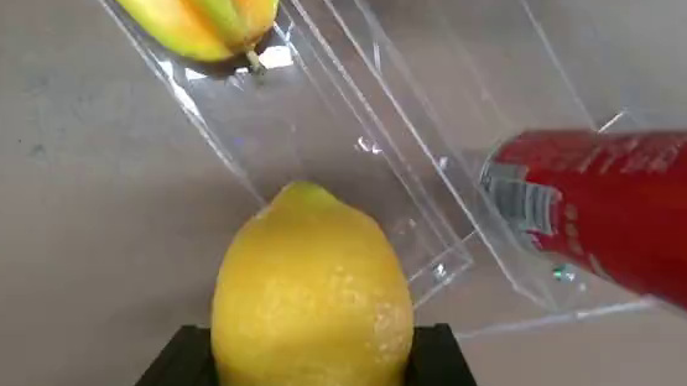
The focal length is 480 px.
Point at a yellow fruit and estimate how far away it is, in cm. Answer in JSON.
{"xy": [311, 314], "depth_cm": 11.0}
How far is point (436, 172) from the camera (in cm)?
28.6
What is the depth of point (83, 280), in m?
0.251
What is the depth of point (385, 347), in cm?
11.7
